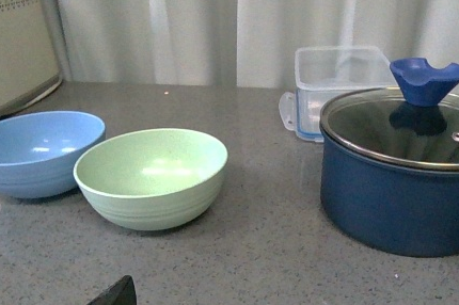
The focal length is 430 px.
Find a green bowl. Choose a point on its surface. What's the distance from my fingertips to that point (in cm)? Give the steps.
Where the fingertips would meet: pixel (300, 288), depth ≈ 10.0 cm
Green bowl: pixel (152, 179), depth ≈ 44.3 cm
Ahead = object depth - fingertip depth = 44.3 - 10.0 = 34.3 cm
Right of the fingertips ≈ -12.8 cm
Down from the fingertips ≈ -3.6 cm
Distance = sqrt(ahead^2 + right^2 + down^2) = sqrt(34.3^2 + (-12.8)^2 + (-3.6)^2) = 36.8 cm
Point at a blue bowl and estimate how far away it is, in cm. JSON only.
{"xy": [14, 171], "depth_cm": 38.5}
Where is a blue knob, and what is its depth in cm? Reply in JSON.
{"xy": [424, 85], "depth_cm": 33.6}
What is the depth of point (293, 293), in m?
0.32
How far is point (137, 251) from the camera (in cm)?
36.6
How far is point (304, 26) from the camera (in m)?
0.71
